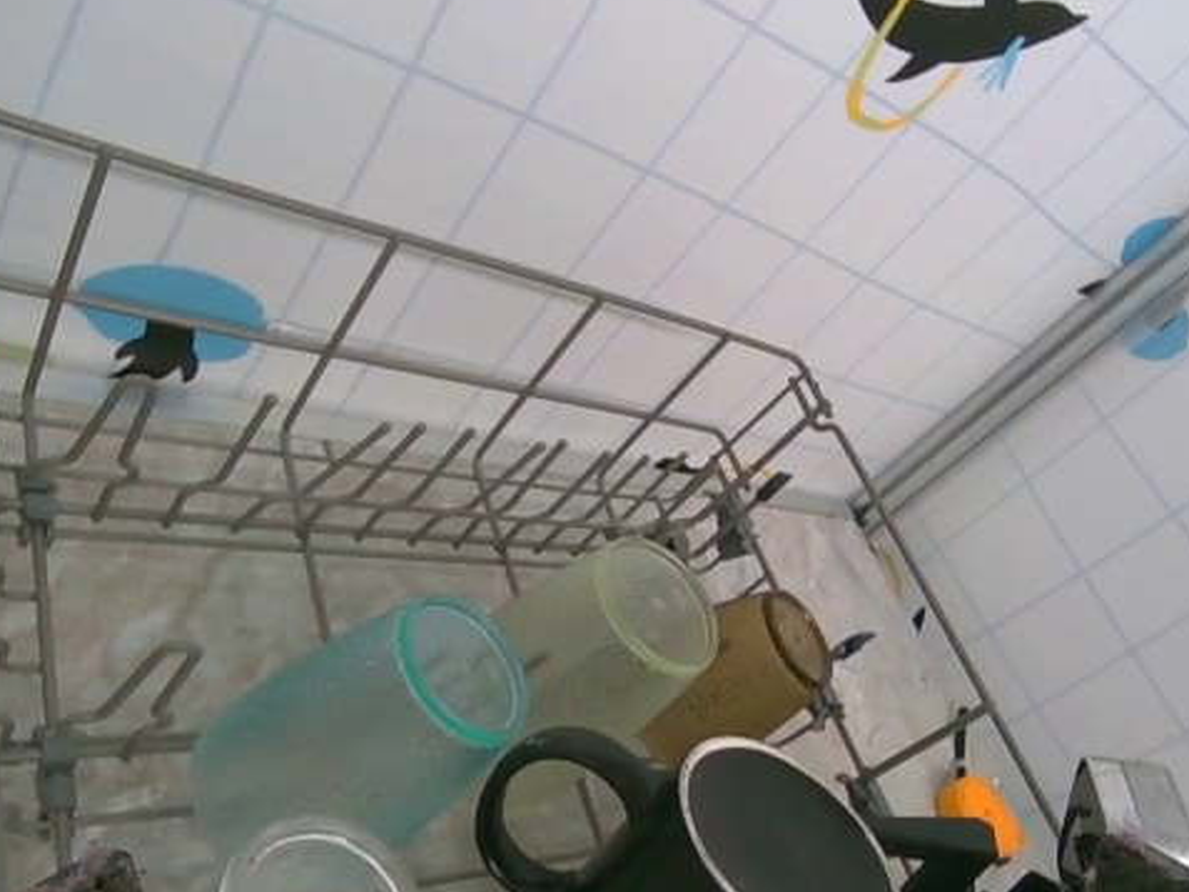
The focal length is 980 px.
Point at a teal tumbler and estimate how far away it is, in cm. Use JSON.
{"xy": [382, 726], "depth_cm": 29.2}
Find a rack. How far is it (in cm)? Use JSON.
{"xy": [48, 477], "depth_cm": 38.3}
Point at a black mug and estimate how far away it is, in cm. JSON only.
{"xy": [741, 888], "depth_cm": 25.9}
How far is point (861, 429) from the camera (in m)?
0.822
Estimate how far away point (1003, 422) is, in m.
0.823
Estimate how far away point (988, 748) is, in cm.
76.0
